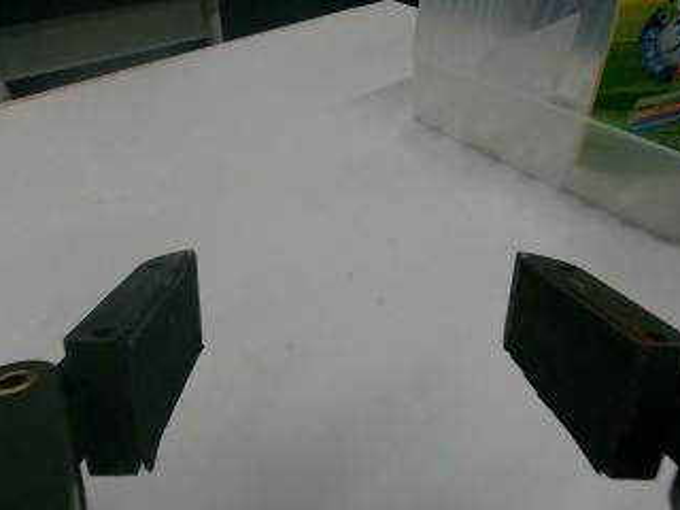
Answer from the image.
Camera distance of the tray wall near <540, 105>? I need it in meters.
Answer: Around 0.281 meters.
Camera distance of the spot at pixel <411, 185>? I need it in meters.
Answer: Around 0.302 meters.
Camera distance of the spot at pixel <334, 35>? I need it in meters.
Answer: Around 0.498 meters.
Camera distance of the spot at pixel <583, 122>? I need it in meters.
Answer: Around 0.268 meters.
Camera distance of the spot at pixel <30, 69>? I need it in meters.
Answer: Around 1.361 meters.
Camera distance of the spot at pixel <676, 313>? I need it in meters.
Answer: Around 0.234 meters.
